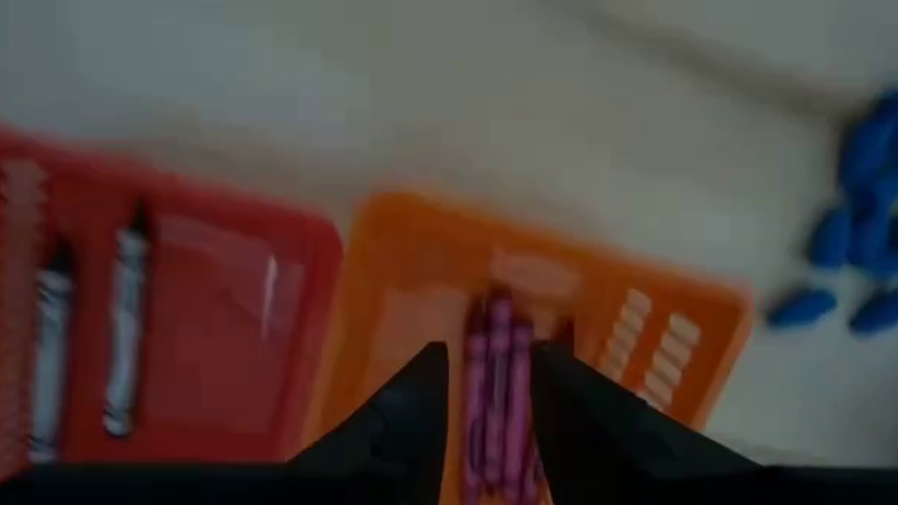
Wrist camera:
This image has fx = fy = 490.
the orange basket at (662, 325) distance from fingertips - 0.081 m
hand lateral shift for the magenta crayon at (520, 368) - Right by 0.017 m
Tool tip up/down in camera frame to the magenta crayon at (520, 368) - Down
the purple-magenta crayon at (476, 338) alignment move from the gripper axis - Right by 0.001 m and down by 0.031 m
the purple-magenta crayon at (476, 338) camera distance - 0.182 m
